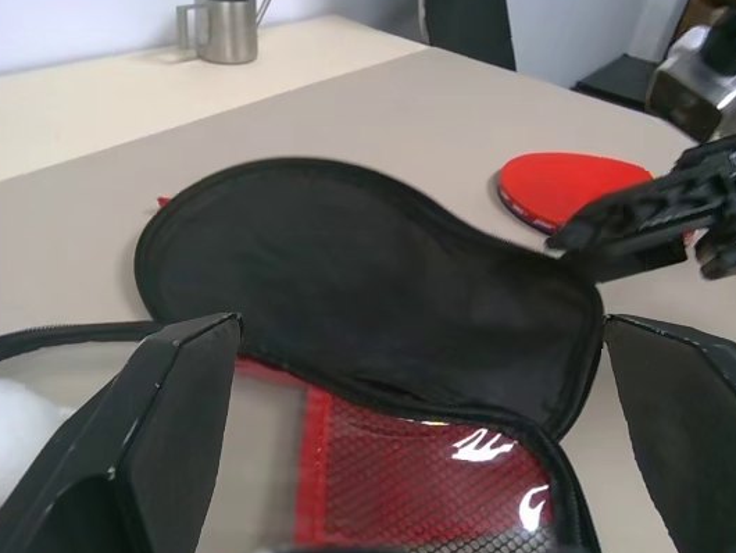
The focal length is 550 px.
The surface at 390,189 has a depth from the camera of 17.0 inches.
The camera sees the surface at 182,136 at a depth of 19.9 inches.
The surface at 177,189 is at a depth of 16.8 inches.
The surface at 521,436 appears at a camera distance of 10.0 inches.
